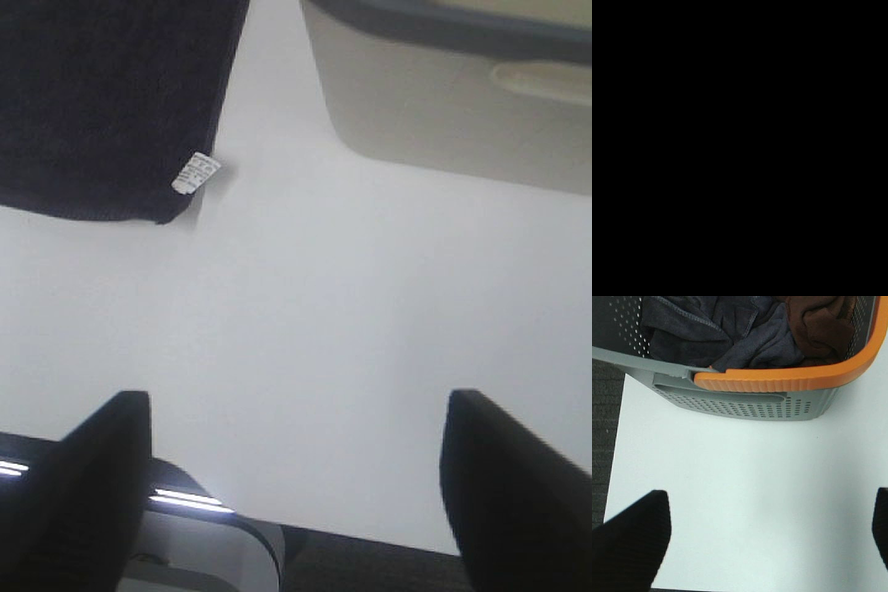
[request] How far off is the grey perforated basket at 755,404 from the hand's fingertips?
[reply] The grey perforated basket at 755,404 is 20.2 cm away.
